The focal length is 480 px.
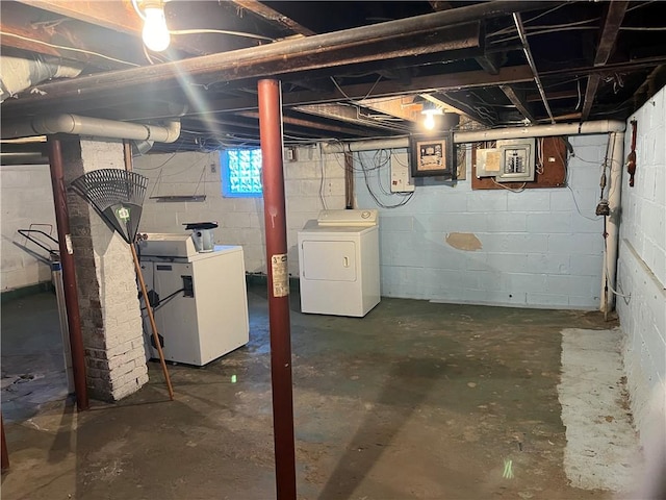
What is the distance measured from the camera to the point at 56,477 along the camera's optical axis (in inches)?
96.7

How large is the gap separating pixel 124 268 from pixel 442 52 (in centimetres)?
264

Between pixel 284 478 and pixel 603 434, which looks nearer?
pixel 284 478

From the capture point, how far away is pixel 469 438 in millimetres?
2656

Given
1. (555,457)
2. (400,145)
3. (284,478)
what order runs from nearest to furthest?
(284,478)
(555,457)
(400,145)

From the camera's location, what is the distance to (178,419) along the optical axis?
301 cm

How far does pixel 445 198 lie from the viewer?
17.5 ft

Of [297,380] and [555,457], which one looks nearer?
[555,457]

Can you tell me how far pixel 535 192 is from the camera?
4.93 metres

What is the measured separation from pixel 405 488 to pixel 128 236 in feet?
7.59

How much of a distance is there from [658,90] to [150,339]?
4018 millimetres

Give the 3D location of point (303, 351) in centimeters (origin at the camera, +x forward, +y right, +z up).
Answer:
(408, -25, -87)

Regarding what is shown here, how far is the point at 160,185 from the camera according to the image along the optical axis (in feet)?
22.9

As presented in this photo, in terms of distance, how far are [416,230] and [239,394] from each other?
2.99 metres

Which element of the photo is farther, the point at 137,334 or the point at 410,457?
the point at 137,334

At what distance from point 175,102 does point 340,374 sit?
2208 mm

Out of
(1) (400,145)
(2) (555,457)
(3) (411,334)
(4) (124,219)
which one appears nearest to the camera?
(2) (555,457)

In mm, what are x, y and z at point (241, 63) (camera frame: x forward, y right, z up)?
(1736, -333, 682)

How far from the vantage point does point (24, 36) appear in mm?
1660

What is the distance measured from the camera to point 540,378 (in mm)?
3352

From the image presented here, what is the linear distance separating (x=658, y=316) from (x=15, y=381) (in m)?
4.39

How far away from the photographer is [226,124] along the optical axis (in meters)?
4.17

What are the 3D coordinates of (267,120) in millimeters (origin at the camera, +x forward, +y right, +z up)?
(1802, -246, 491)
